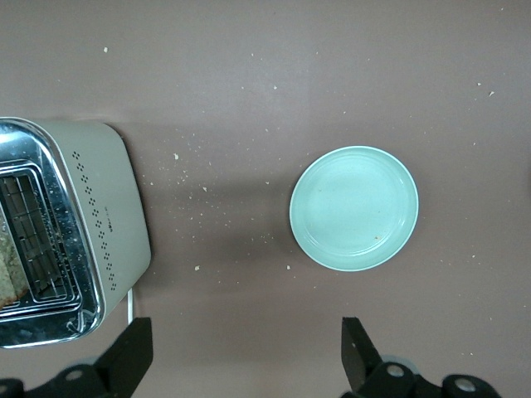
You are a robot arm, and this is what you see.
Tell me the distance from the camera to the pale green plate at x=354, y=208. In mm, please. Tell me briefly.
Roughly 509 millimetres.
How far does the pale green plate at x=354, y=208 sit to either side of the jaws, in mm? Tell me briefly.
Maybe 146 millimetres right.
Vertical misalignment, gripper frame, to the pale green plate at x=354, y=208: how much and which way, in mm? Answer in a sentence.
Moving 22 millimetres up aligns it.
